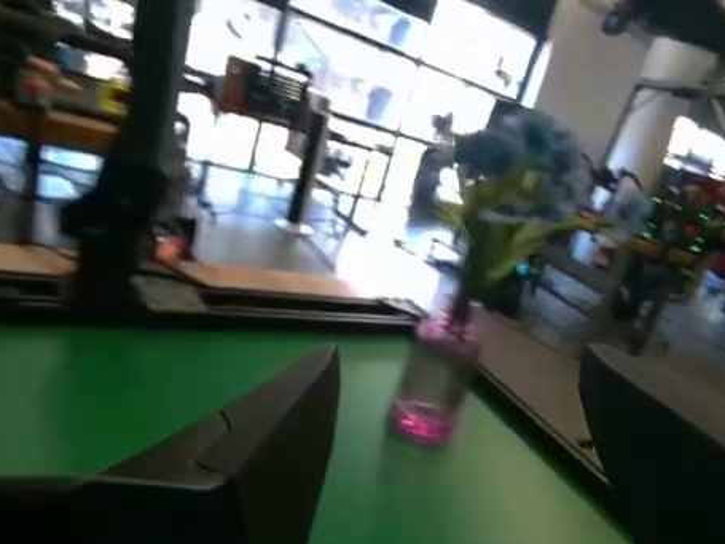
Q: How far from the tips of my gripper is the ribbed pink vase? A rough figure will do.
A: Something like 34 cm.
